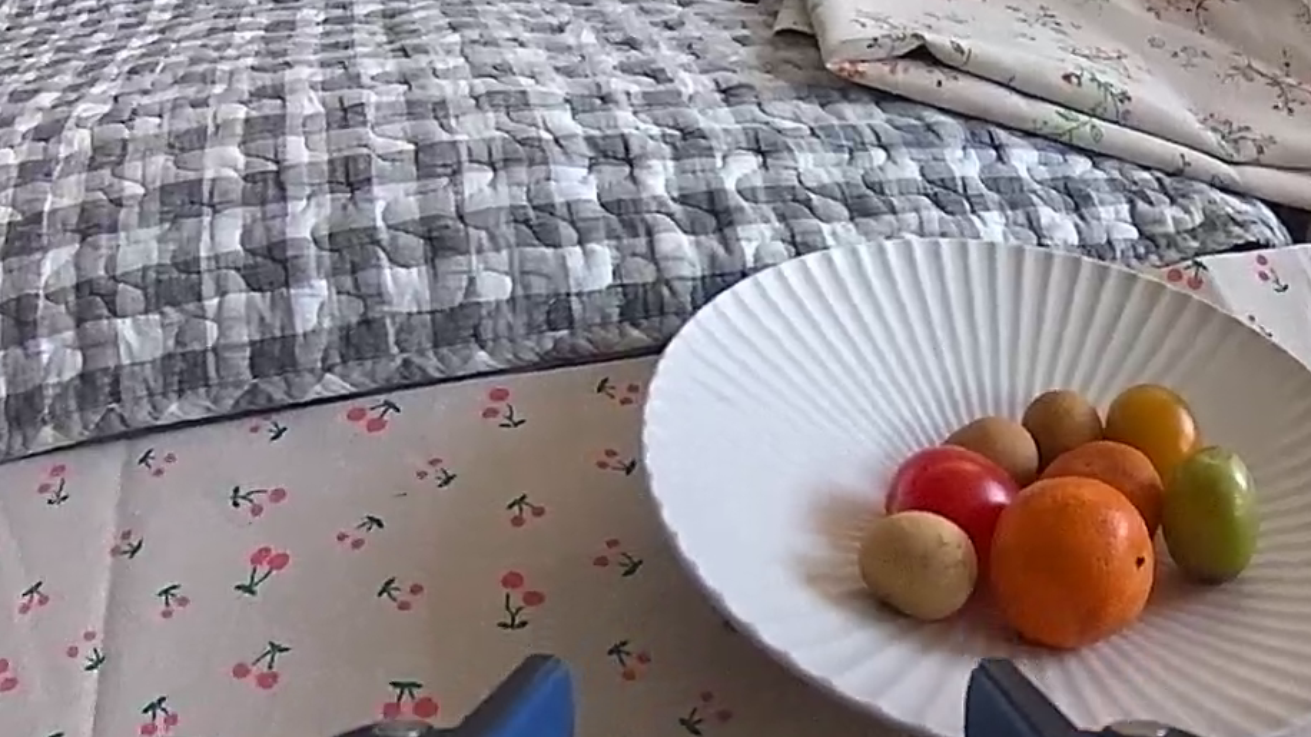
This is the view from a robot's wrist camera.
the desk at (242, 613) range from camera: 10.3 inches
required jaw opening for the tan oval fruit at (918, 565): 1.1 inches
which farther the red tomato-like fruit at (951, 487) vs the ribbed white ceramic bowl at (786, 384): the ribbed white ceramic bowl
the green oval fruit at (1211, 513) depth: 10.2 inches
